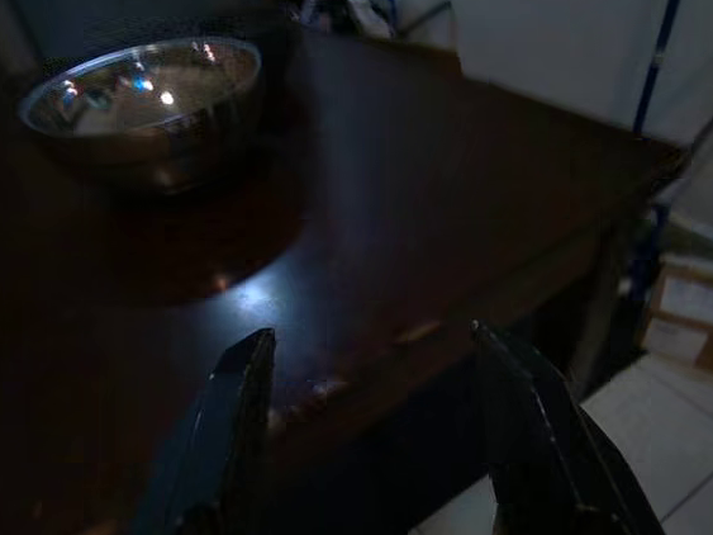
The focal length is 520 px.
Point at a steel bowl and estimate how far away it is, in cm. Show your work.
Pixel: (156, 141)
Opposite edges: (41, 141), (260, 100)
Size in pixels = √((260 − 41)² + (141 − 100)²) = 223 px
Actual size ≈ 14.7 cm
Distance from the camera = focal length × actual size / size in pixels = 520 × 14.7 / 223 = 34.3 cm
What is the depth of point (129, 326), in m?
0.279
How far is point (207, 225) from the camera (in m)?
0.342
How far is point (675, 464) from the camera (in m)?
0.849
